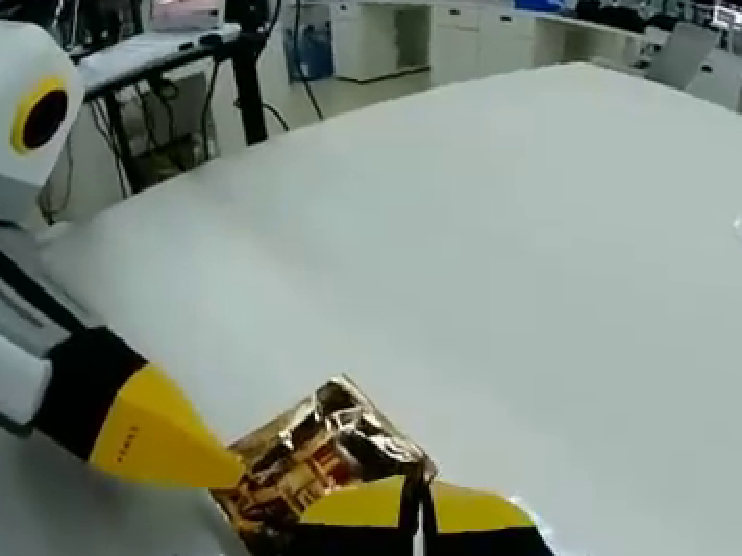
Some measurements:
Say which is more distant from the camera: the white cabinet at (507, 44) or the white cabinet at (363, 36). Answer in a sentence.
The white cabinet at (363, 36) is further.
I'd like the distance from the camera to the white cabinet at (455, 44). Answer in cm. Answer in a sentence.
It's 249.3 cm away.
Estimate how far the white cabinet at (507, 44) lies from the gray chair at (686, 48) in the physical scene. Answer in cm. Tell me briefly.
Approximately 109.0 cm.
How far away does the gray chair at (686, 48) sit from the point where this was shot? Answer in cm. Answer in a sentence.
That's 146.6 cm.
